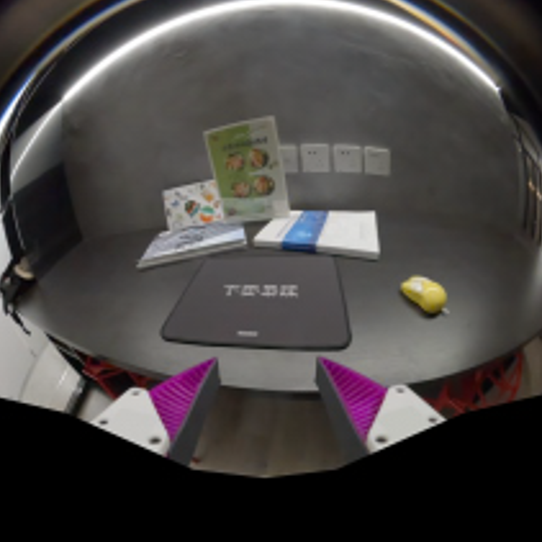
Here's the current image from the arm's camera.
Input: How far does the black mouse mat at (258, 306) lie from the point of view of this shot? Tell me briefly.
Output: 36.6 cm from the camera.
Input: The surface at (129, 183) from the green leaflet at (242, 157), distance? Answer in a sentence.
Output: It's about 51.0 cm.
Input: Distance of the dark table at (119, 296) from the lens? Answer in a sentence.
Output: Its depth is about 42.8 cm.
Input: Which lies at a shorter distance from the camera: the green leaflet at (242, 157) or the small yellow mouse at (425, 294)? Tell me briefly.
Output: Looks like the small yellow mouse.
